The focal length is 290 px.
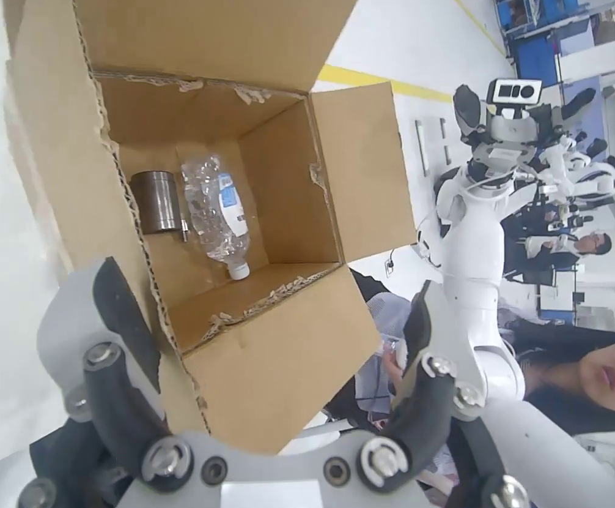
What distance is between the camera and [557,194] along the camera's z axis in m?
2.615

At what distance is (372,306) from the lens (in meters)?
0.920

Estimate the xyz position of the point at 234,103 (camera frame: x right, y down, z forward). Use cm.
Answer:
(-8.0, -16.6, 32.1)

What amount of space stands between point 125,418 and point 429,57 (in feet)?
12.994

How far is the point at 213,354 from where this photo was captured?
24.6 centimetres

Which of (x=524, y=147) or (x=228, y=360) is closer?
(x=228, y=360)

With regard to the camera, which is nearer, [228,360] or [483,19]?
[228,360]

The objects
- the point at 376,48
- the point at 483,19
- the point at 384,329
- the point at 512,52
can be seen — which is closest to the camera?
the point at 384,329

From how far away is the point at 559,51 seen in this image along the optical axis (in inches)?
224.31

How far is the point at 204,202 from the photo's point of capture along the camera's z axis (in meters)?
0.373

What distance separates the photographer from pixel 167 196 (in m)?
0.346

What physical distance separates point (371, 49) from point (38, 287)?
262.2 cm

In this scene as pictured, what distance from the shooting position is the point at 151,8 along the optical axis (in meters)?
0.193

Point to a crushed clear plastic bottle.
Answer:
(216, 212)

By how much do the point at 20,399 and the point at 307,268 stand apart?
1.186ft

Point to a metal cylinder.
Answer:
[155,202]

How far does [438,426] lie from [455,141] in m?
4.209

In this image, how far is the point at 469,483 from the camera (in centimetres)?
7.1

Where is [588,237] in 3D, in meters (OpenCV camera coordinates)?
(2.747, -0.158, 2.918)
